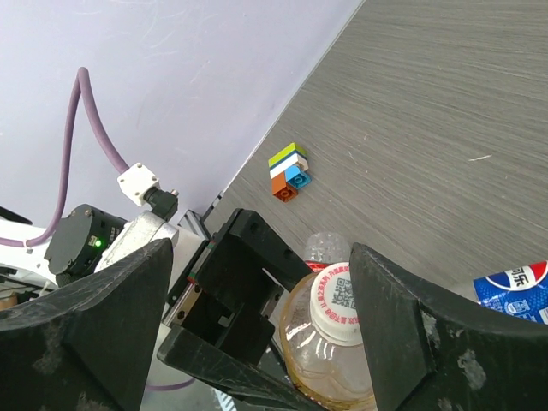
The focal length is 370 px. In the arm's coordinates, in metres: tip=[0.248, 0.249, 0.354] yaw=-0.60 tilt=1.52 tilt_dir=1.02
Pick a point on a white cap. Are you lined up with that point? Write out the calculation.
White cap: at (335, 320)
Spot straight below the gripper: (498, 377)
Error right in the image ≈ 0.015 m (measured in the arm's xy plane; from this camera angle, the point appears left of the landing spot)
Error up in the image ≈ -0.025 m (measured in the arm's xy plane; from this camera angle, the point appears above the landing spot)
Image right, in the arm's axes = (cos(yaw), sin(yaw)) = (cos(-0.60), sin(-0.60)) = (0.825, -0.565)
Image up, in the arm's axes = (-sin(yaw), cos(yaw)) = (0.565, 0.825)
Move = error right × image right + error up × image up = 0.015 × (0.825, -0.565) + (-0.025) × (0.565, 0.825) = (-0.002, -0.029) m
New position = tip + move = (0.248, 0.249) + (-0.002, -0.029) = (0.246, 0.220) m
Length of the move = √((-0.002)² + (-0.029)²) = 0.029 m
Lined up (within 0.02 m)? 0.029 ≥ 0.02, so no
